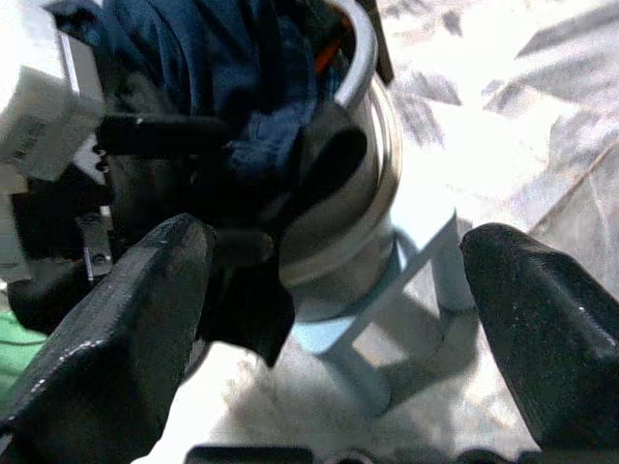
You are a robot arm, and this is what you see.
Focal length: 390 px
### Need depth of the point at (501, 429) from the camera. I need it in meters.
around 0.587 m

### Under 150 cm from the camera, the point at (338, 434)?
yes

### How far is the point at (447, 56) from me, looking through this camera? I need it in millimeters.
around 1105 mm

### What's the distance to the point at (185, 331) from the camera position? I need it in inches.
around 3.1 in

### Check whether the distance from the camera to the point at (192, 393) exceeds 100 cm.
no

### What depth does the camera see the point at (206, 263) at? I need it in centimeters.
around 9.6 cm

